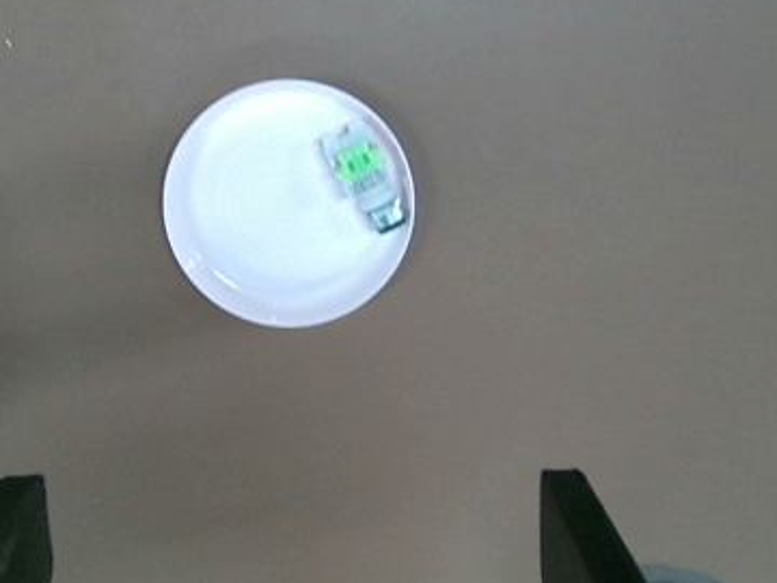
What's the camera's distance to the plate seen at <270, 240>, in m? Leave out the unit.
0.632
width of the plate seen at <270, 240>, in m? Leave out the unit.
0.184
